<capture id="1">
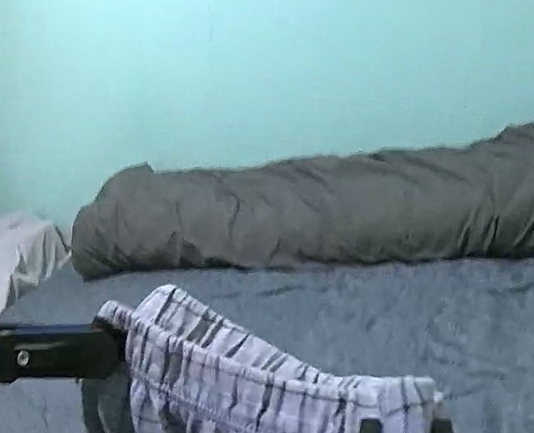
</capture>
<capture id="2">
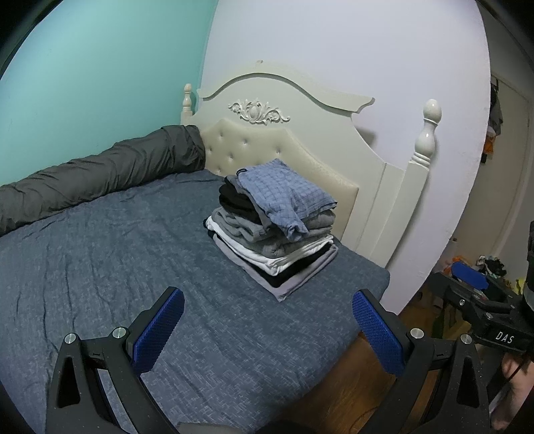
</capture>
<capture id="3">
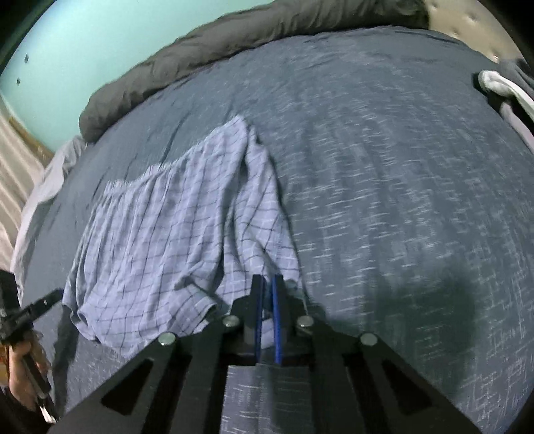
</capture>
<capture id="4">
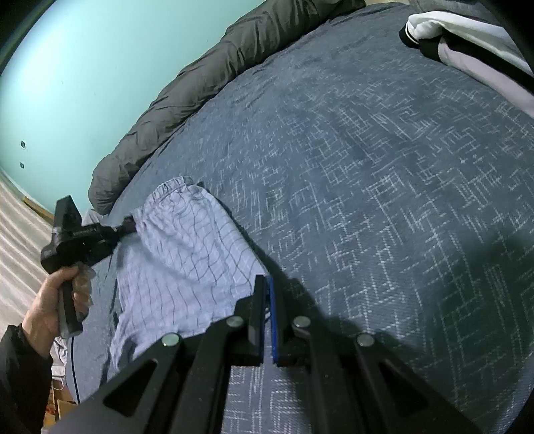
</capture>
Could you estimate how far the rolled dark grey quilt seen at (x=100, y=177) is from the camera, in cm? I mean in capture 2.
76.2cm
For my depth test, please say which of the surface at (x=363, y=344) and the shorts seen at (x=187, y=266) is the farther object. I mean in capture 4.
the shorts seen at (x=187, y=266)
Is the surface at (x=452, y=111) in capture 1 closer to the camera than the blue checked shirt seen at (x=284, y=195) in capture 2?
nope
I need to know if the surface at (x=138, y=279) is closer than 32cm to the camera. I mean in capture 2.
nope
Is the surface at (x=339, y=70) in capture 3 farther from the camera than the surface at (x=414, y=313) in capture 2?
nope
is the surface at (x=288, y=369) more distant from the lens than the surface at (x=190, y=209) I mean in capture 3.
nope
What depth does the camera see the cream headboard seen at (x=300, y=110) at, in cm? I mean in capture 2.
66.0cm
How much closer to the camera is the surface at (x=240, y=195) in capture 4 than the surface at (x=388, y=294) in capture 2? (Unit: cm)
52.1cm
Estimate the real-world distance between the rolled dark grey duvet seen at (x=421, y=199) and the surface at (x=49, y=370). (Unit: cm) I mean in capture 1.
91.8cm
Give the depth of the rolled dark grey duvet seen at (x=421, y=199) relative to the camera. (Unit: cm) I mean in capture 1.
99.5cm
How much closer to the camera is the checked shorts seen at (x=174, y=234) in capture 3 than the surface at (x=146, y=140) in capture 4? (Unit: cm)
56.8cm
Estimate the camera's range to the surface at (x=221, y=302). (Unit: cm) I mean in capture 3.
13.3cm
